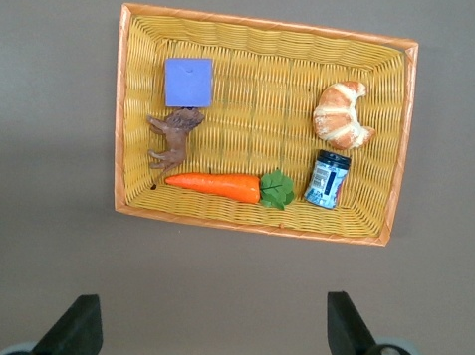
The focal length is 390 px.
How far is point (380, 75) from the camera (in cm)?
55.1
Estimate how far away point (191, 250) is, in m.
0.611
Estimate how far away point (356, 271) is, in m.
0.616
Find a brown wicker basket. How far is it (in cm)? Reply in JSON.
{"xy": [273, 67], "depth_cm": 56.5}
